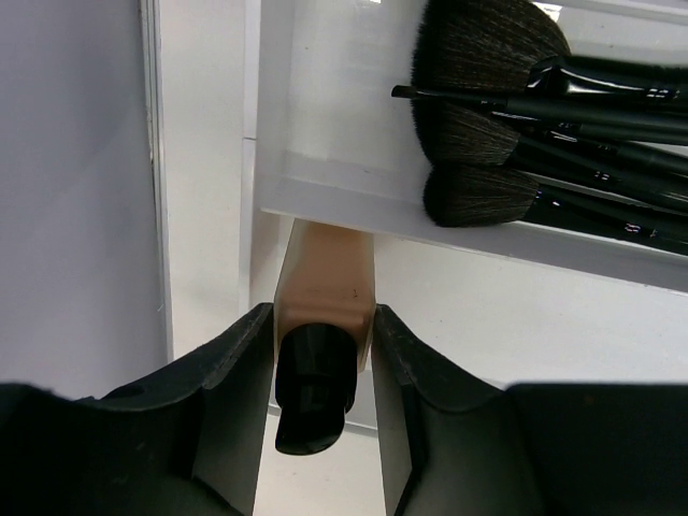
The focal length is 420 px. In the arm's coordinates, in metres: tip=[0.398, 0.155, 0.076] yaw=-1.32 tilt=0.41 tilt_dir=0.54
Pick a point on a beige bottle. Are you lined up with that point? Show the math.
Beige bottle: pixel (326, 285)
Going straight down, the gripper lands at: (324, 312)
Offset right in the picture ≈ 0.002 m
Offset up in the picture ≈ 0.014 m
Picture right, in the arm's axes = (cos(yaw), sin(yaw)) = (cos(-1.32), sin(-1.32)) = (0.248, -0.969)
Picture up, in the arm's axes = (-sin(yaw), cos(yaw)) = (0.969, 0.248)
Move = offset right · picture right + offset up · picture up = 0.002 · (0.248, -0.969) + 0.014 · (0.969, 0.248) = (0.014, 0.002) m
New position = tip + move = (0.398, 0.155) + (0.014, 0.002) = (0.412, 0.157) m
Distance to move = √(0.014² + 0.002²) = 0.014 m
Lined up (within 0.02 m)? 0.014 < 0.02, so yes
